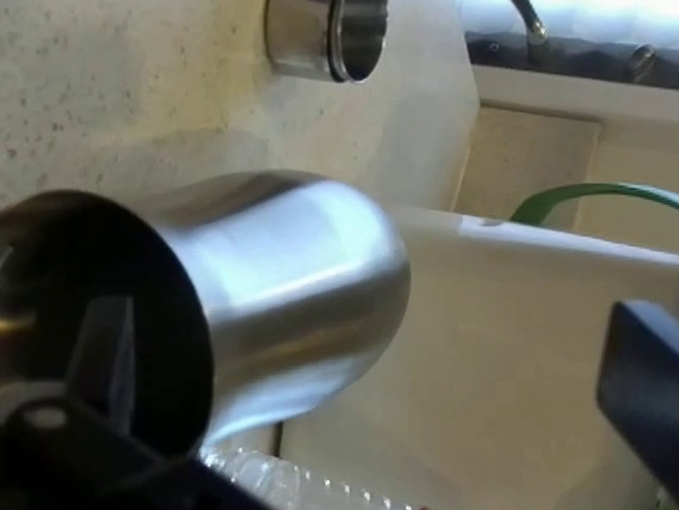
Estimate the distance between the camera and point (634, 250). Answer in inches.
16.8 inches
Point (622, 249) further away than point (323, 370)? Return a boolean.
true
Can you tell me which is farther away, point (454, 368) or point (565, 18)?
point (565, 18)
How far off is point (323, 370) from point (99, 16)? Answer in inches.
4.8 inches
What's the depth to point (99, 16)? Answer in inches.
9.8 inches
